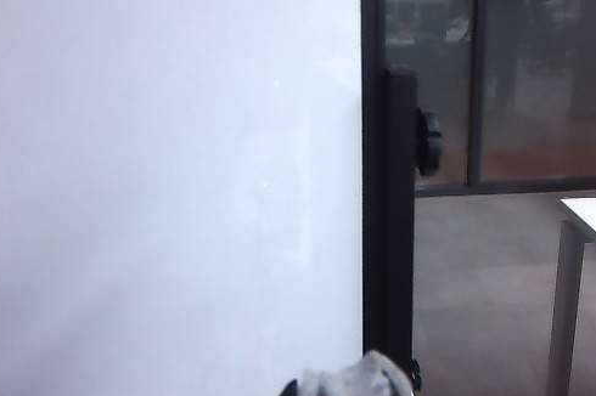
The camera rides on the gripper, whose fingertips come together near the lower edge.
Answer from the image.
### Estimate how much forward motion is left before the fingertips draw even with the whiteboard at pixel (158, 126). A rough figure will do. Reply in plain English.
To be level with the whiteboard at pixel (158, 126), the gripper must still advance 27 centimeters.

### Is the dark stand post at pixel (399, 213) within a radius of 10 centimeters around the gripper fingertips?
no

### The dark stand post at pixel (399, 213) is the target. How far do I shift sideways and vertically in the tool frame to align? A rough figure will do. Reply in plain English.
Aligning the claw with the dark stand post at pixel (399, 213) in gripper coordinates takes 3 centimeters right and 15 centimeters down.

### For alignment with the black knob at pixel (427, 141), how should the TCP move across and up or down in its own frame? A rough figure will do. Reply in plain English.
The alignment correction needed for the black knob at pixel (427, 141) in the gripper's frame is 5 centimeters right and 10 centimeters down.

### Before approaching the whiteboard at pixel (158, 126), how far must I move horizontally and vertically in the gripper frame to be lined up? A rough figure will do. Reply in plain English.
To line the gripper up with the whiteboard at pixel (158, 126) in its own frame, it should move 13 centimeters left and 9 centimeters down.

